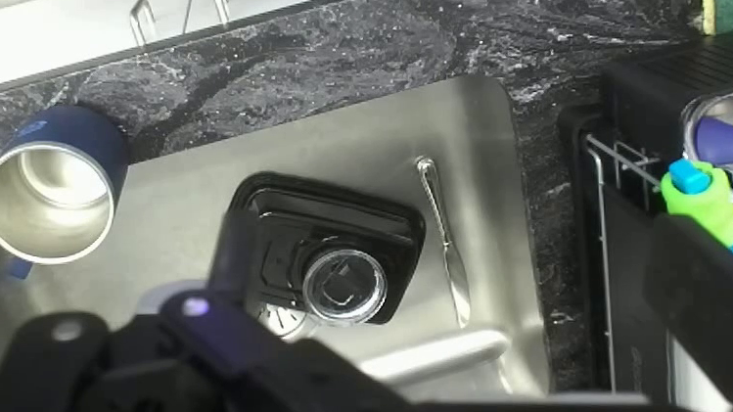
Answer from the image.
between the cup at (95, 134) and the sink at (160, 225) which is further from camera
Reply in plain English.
Between the cup at (95, 134) and the sink at (160, 225), the greater distance from the camera belongs to the sink.
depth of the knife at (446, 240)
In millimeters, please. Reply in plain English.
Looking through the camera, the knife at (446, 240) is about 819 mm away.
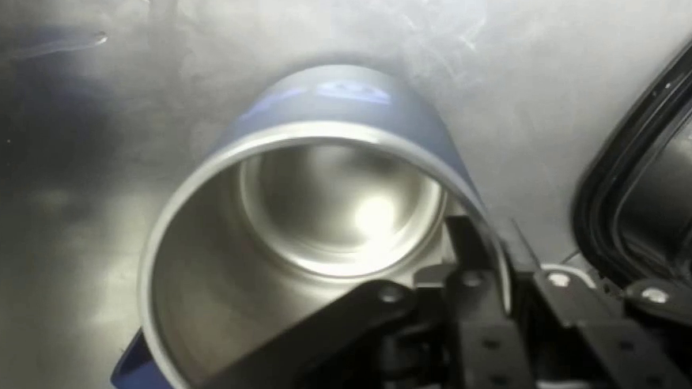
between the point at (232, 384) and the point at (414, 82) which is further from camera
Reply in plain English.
Between the point at (232, 384) and the point at (414, 82), the greater distance from the camera belongs to the point at (414, 82).
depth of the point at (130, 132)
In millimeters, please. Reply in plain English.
Looking through the camera, the point at (130, 132) is about 228 mm away.
